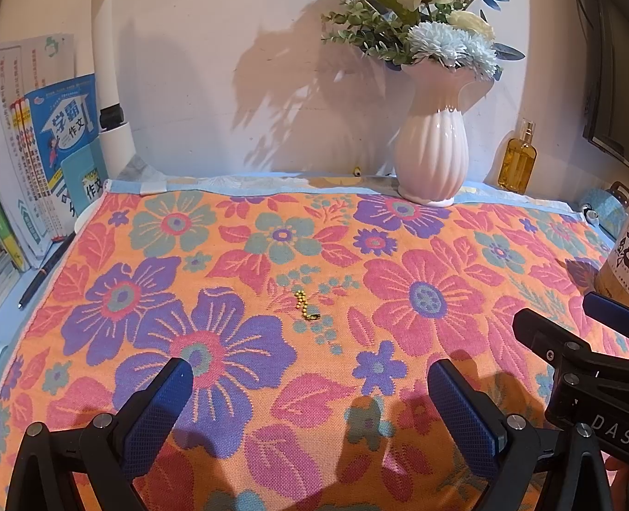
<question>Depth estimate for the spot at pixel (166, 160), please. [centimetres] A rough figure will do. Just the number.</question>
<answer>37</answer>
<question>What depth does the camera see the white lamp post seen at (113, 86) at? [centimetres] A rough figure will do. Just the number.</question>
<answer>24</answer>
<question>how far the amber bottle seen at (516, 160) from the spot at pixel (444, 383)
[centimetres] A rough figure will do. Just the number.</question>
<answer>46</answer>
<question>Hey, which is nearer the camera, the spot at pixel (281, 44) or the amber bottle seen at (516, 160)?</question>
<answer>spot at pixel (281, 44)</answer>
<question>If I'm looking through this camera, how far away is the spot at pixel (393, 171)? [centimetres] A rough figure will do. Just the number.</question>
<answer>41</answer>
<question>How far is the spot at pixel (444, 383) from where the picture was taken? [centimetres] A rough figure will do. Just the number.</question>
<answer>8</answer>
